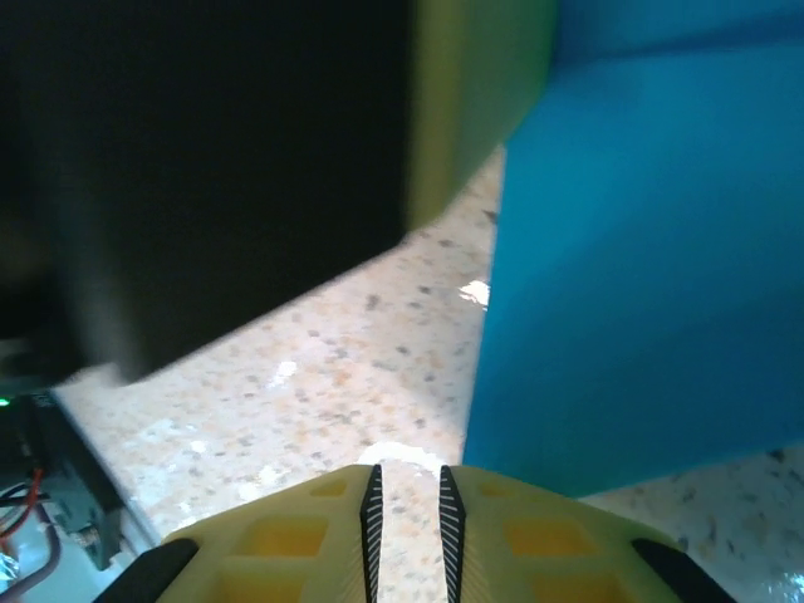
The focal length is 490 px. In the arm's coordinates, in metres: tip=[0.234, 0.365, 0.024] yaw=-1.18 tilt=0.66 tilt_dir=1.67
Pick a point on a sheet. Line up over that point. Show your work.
Sheet: pixel (640, 253)
Going straight down, the gripper lands at: (457, 448)
Error right in the image ≈ 0.032 m
Error up in the image ≈ 0.045 m
Image right, in the arm's axes = (cos(yaw), sin(yaw)) = (cos(-1.18), sin(-1.18)) = (0.381, -0.925)
Image up, in the arm's axes = (-sin(yaw), cos(yaw)) = (0.925, 0.381)
Move = error right × image right + error up × image up = 0.032 × (0.381, -0.925) + 0.045 × (0.925, 0.381) = (0.054, -0.012) m
Goal = tip + move = (0.234, 0.365) + (0.054, -0.012) = (0.288, 0.353) m
Distance to move = √(0.054² + (-0.012)²) = 0.055 m
Lined up before the move (within 0.02 m)? 0.055 ≥ 0.02, so no
